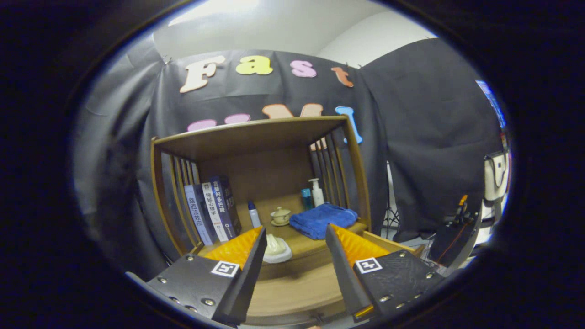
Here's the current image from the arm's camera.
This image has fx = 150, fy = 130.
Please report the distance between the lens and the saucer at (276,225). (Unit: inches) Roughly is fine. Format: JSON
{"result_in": 22}

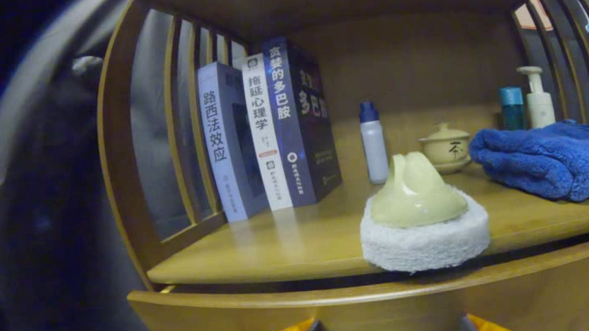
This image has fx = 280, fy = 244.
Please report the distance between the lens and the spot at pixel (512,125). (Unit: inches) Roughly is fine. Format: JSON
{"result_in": 14}

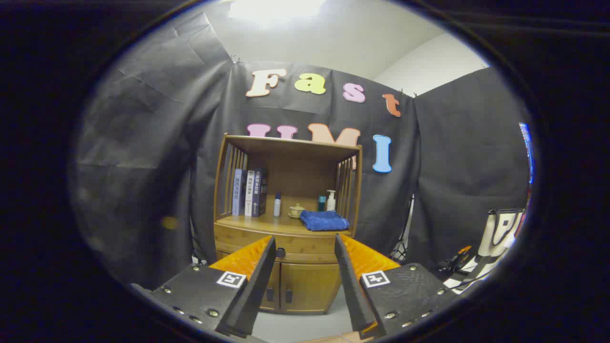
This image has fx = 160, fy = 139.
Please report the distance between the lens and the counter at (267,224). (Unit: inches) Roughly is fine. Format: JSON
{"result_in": 25}

